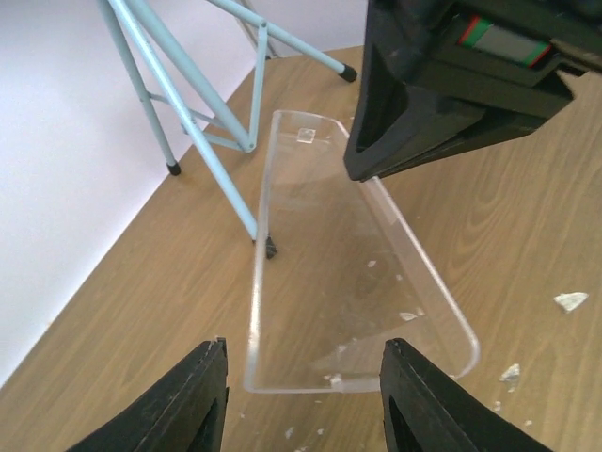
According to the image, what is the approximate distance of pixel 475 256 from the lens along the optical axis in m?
0.292

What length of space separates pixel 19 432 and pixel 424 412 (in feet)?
1.821

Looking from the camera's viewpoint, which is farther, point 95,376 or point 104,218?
point 104,218

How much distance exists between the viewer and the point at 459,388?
0.215 ft

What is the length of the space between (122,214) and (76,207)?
0.233 ft

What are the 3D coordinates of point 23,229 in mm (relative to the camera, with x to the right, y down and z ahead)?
(-392, -1, 519)

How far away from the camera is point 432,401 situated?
0.062 m

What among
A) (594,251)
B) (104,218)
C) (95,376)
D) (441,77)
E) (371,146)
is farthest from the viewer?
(104,218)

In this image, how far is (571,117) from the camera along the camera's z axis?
32.1 centimetres

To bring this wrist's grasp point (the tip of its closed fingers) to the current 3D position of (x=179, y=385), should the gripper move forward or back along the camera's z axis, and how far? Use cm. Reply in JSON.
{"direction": "back", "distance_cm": 2.7}

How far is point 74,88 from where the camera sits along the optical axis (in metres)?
0.534

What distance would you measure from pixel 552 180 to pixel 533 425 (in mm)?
188

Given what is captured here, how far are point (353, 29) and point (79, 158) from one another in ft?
1.561

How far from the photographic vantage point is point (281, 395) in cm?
30.4

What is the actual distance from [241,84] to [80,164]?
0.321m

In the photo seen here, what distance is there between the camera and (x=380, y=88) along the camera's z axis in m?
0.156

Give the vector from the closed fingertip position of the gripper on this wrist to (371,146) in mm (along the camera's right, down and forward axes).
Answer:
(30, -70, 64)

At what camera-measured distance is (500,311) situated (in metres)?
0.261

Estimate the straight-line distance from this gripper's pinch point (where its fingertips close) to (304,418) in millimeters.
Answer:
220

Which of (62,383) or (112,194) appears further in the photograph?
(112,194)

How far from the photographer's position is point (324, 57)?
1.578 ft

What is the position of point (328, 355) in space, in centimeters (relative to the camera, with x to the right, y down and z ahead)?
(2.4, 10.4, 30.4)

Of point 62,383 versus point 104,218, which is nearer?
point 62,383

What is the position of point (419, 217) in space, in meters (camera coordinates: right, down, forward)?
(0.109, -0.011, 0.338)

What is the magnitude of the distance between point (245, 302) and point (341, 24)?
48.4cm

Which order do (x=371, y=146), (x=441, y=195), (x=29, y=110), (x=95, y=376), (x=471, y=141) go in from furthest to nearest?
(x=29, y=110) → (x=95, y=376) → (x=441, y=195) → (x=371, y=146) → (x=471, y=141)

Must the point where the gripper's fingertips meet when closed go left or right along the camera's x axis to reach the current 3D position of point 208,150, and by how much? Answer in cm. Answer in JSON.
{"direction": "left", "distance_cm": 9.0}
